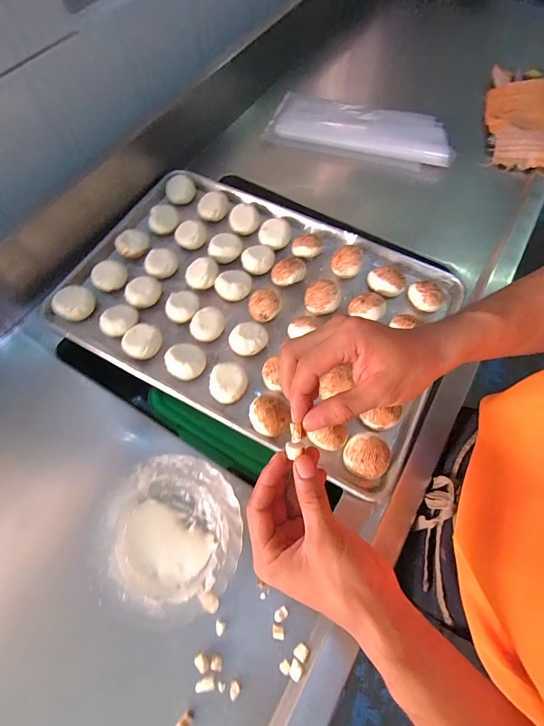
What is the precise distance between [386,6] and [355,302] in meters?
1.21

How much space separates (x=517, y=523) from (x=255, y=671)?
0.33 meters

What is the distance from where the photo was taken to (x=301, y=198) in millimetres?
838

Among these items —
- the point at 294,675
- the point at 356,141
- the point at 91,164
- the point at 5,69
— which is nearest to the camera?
the point at 294,675

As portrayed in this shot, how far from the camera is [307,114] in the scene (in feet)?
2.68

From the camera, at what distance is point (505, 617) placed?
0.27m

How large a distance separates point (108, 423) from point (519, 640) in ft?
2.34

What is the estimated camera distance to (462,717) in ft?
0.71

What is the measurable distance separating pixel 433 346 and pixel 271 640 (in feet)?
1.28

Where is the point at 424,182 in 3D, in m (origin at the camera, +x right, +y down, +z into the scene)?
(0.341, -0.403, 0.783)

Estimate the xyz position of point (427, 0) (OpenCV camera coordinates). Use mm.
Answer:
(524, -1223, 1180)

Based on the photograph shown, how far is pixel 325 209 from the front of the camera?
0.85 m

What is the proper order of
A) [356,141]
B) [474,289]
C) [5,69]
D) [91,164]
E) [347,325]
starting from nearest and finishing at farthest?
1. [347,325]
2. [5,69]
3. [91,164]
4. [356,141]
5. [474,289]

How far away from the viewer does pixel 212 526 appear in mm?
454

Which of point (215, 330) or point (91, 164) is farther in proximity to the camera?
point (91, 164)

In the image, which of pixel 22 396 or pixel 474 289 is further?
pixel 474 289

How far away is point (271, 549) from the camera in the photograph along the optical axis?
25.4 cm

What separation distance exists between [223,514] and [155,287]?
1.235ft

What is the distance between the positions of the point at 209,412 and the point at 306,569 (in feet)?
0.96

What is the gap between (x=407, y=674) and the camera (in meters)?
0.22

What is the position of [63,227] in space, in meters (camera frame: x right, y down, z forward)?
(-0.383, -0.249, 0.644)

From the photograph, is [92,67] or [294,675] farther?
[92,67]

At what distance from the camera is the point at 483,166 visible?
30.89 inches
